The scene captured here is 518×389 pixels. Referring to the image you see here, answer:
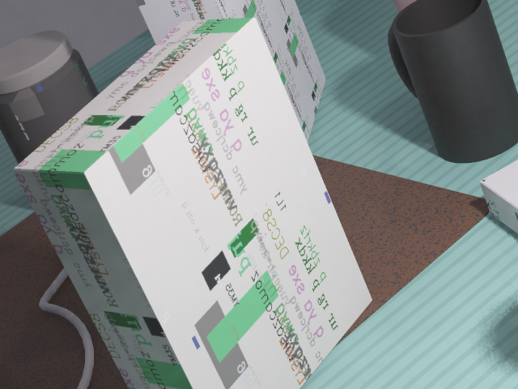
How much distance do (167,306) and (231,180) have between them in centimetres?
8.4

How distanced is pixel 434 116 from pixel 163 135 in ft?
0.984

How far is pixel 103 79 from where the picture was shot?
1.437m

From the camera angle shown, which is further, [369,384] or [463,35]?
[463,35]

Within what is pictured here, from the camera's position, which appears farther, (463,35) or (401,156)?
(401,156)

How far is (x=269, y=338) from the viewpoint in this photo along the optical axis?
871 millimetres

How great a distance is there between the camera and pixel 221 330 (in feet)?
2.752

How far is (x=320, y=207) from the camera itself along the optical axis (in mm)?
901

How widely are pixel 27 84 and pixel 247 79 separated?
14.24 inches

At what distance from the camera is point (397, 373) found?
87.4cm

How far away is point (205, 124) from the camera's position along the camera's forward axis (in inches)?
32.32

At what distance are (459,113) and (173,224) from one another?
297 mm

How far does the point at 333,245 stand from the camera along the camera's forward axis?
912 mm

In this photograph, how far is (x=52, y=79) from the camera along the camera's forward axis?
116.6 centimetres

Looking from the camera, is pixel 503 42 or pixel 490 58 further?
pixel 503 42

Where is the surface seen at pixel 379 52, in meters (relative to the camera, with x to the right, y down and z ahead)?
(0.102, -0.121, 1.256)

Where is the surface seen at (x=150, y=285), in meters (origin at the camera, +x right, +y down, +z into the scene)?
(-0.058, 0.049, 0.795)
